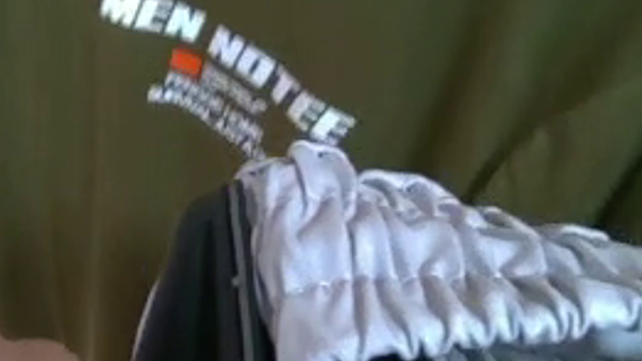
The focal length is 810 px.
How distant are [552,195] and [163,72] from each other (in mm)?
210

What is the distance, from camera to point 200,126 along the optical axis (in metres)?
0.445

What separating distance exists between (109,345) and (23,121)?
0.604 ft

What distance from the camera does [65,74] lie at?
467mm

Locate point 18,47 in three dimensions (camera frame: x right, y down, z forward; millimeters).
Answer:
(-184, -81, 474)

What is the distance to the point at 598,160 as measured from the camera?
0.324 metres

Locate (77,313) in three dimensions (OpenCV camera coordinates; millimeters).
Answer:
(-195, 105, 617)

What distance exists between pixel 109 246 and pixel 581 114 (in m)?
0.320

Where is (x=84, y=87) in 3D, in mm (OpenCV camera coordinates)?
(-139, -55, 463)

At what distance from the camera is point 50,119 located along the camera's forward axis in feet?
1.632

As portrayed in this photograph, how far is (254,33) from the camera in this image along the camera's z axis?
389 millimetres

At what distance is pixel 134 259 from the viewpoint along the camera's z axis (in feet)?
1.714

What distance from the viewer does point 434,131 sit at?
0.367 metres

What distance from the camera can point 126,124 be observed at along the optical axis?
0.463 metres

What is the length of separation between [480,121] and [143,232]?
245 millimetres

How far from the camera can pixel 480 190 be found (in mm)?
369

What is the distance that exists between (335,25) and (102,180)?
7.94 inches

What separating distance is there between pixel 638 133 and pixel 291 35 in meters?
0.152
